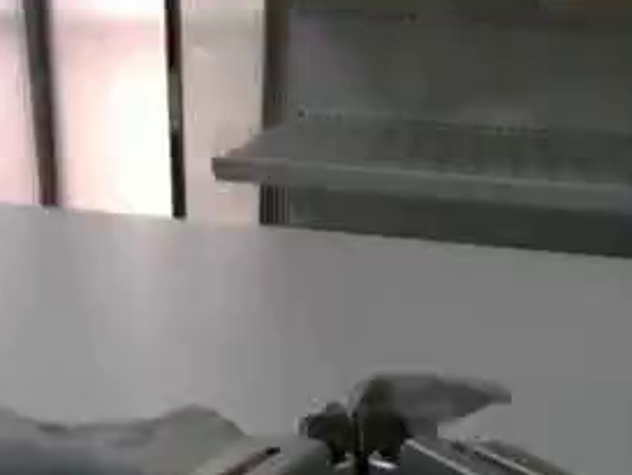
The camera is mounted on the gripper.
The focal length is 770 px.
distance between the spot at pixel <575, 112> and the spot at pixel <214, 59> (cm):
83
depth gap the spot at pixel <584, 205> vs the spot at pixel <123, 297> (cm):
60
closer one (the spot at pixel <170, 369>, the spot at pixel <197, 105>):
spot at pixel <170, 369>
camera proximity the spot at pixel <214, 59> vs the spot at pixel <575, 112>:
spot at pixel <575, 112>
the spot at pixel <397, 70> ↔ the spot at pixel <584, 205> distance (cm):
53
